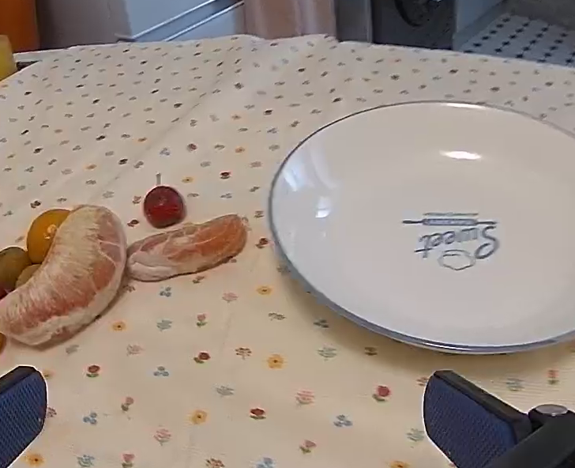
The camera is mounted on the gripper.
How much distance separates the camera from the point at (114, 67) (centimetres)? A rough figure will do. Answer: 58 centimetres
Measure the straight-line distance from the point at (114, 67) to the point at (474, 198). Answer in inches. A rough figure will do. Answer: 16 inches
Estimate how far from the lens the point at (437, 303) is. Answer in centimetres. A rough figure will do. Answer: 29 centimetres
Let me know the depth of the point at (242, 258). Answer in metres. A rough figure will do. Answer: 0.34 metres
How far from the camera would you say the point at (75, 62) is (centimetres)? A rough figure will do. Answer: 60 centimetres
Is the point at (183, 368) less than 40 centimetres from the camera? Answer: Yes
